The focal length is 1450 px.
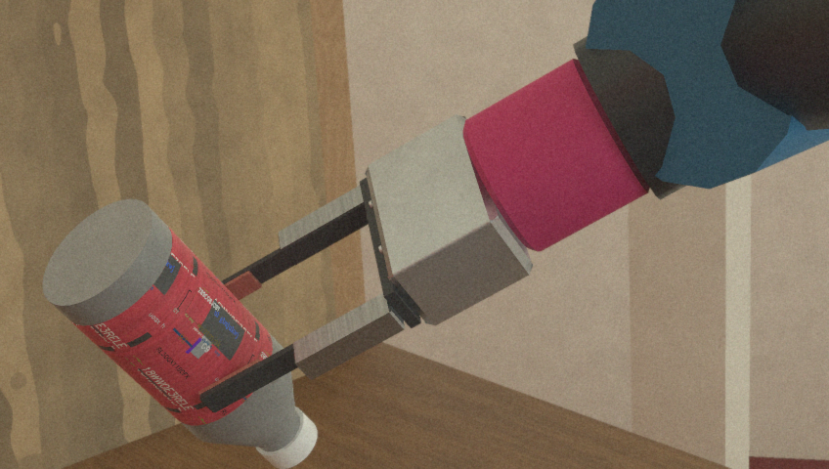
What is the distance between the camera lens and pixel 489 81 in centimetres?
302.6

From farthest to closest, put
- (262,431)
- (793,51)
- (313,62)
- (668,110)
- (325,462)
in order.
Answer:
(313,62)
(325,462)
(262,431)
(668,110)
(793,51)

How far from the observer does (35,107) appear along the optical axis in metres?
1.179

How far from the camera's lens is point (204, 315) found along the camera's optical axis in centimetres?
66.2

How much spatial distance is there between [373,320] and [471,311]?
100.79 inches

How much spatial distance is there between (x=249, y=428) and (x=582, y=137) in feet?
0.706

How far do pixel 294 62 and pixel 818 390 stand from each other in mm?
2030

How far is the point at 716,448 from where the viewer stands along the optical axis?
1463 mm

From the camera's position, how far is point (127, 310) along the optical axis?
0.638 meters

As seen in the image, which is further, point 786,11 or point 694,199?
point 694,199

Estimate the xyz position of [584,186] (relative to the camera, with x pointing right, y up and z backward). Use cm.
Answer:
(7.4, 2.1, -62.9)

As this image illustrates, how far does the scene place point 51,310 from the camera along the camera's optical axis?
48.12 inches

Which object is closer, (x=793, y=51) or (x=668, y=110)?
(x=793, y=51)

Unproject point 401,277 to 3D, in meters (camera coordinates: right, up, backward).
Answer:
(-0.006, -0.019, -0.635)

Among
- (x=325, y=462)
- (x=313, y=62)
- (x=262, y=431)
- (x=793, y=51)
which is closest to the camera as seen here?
(x=793, y=51)

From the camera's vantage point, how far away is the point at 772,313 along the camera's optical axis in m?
3.035

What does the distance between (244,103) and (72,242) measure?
65.9 cm

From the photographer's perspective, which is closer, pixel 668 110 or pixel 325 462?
pixel 668 110

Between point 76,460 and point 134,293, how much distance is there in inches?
26.63

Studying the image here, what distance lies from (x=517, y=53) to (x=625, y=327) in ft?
2.091

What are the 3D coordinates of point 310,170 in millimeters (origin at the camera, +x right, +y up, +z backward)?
(-99, 61, -1382)

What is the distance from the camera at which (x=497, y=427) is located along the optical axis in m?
1.283

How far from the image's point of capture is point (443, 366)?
142.3 centimetres
